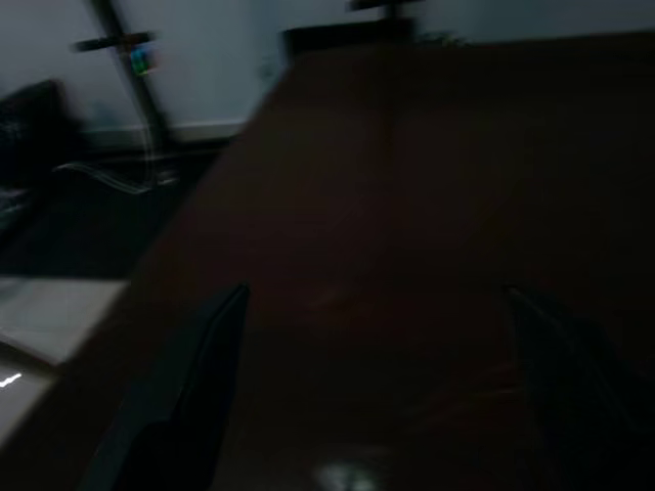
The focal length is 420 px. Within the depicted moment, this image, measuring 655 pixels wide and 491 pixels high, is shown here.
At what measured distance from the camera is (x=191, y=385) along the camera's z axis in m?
0.071

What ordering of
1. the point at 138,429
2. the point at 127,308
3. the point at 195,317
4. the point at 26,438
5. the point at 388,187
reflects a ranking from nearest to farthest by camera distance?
the point at 138,429
the point at 195,317
the point at 26,438
the point at 127,308
the point at 388,187

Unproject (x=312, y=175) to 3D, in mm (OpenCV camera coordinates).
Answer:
(-13, -51, 327)

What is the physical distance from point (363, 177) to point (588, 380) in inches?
9.94

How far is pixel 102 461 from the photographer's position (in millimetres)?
62

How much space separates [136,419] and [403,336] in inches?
5.68

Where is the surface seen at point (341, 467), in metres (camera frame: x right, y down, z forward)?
(0.004, 0.083, 0.152)

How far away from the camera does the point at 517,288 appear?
0.106 m

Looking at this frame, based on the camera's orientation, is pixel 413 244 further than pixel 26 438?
Yes

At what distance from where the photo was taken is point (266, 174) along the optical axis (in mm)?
337

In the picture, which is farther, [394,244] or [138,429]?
[394,244]

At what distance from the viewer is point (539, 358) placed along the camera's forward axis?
91 mm

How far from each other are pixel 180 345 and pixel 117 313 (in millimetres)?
187

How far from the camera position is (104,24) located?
1.186 metres

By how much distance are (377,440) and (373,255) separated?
11.2 centimetres

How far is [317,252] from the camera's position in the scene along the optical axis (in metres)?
0.254

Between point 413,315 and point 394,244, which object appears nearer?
point 413,315

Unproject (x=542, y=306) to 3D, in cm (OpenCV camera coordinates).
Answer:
(4.7, 1.4, 9.2)

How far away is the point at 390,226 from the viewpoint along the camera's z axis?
0.871ft

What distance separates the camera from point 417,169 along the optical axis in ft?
1.029

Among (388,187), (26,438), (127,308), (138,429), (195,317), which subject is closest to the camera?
(138,429)

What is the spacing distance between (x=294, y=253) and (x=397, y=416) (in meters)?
0.123

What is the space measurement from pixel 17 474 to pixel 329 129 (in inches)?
12.60
